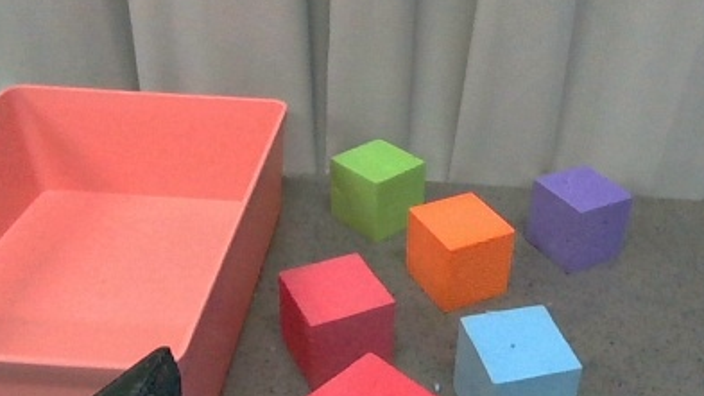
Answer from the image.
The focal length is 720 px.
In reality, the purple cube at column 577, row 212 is 8.3 cm wide.
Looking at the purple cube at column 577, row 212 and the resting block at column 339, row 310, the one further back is the purple cube.
